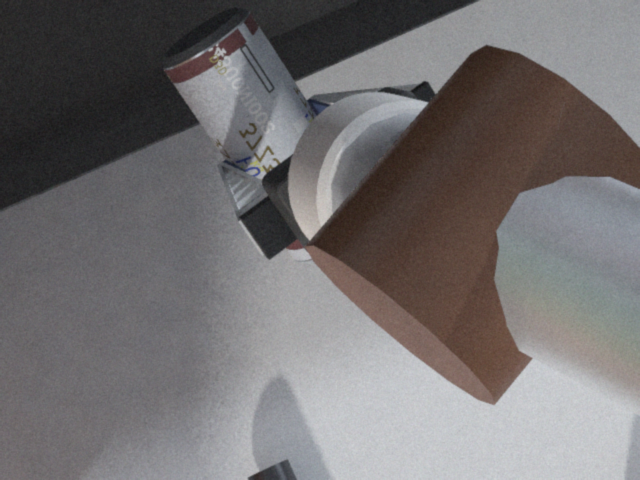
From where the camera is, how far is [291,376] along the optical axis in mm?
844

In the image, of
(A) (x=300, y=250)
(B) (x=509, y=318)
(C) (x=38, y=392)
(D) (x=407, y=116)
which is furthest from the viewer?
(C) (x=38, y=392)

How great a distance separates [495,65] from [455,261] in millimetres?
71

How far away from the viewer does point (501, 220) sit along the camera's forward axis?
43.3 cm

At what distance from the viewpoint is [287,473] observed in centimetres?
81.2

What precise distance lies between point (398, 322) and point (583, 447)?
0.407 m

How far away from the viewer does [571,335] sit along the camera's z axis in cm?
41.6

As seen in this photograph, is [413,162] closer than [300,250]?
Yes

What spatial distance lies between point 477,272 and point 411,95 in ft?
0.547

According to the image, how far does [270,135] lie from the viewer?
695 millimetres

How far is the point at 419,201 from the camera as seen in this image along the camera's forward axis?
43.9 centimetres

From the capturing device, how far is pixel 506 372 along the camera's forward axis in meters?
0.447

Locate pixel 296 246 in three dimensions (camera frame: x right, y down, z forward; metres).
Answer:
(-0.012, 0.003, 0.725)

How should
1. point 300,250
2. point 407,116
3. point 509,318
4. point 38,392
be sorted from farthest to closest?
point 38,392
point 300,250
point 407,116
point 509,318

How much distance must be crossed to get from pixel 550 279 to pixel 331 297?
43.8cm

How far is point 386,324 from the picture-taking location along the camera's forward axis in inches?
19.33

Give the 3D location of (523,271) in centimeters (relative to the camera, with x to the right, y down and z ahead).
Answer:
(6.3, 1.0, 42.6)

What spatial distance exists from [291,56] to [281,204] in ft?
1.296

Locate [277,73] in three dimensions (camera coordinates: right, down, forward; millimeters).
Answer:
(-22, -85, 697)

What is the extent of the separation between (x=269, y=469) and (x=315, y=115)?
0.222 metres

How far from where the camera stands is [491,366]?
0.441 meters

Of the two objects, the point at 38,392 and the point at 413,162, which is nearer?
the point at 413,162
